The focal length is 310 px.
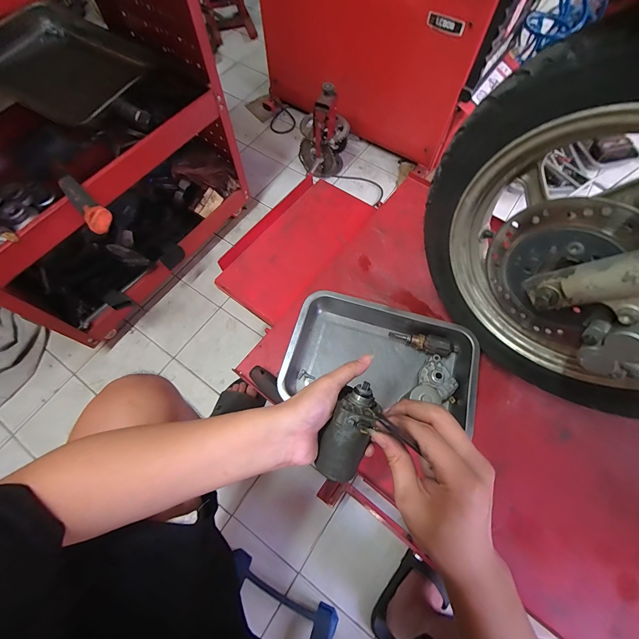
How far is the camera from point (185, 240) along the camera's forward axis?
3.053ft

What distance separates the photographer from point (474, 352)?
0.519 m

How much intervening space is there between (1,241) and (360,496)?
33.40 inches

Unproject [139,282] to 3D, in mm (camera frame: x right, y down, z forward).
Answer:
(-504, -103, 861)

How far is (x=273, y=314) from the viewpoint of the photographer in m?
0.594

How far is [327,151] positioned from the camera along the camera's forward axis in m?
1.064

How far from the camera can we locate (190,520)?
0.348 m

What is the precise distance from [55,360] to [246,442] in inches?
35.39

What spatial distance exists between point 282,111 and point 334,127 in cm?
43.3

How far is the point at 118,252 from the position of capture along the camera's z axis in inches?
33.43

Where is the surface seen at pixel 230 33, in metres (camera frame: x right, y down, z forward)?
(-0.446, -1.435, 1.539)

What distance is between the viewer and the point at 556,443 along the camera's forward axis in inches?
19.86

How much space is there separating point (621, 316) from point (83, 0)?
250.9cm

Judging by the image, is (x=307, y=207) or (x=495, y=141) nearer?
(x=495, y=141)

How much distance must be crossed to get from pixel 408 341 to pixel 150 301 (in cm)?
80.4

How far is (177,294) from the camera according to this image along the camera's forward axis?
3.216ft

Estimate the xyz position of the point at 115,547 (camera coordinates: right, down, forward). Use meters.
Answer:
(-0.197, 0.220, 0.296)

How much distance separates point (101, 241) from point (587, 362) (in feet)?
3.674

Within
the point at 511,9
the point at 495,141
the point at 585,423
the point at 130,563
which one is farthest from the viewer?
the point at 511,9

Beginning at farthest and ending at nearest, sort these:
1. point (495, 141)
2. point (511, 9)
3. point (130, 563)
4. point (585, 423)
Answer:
point (511, 9) > point (585, 423) > point (495, 141) > point (130, 563)

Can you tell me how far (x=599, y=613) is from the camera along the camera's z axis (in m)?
0.414

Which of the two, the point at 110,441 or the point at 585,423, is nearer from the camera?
the point at 110,441

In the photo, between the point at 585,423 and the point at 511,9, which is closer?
the point at 585,423
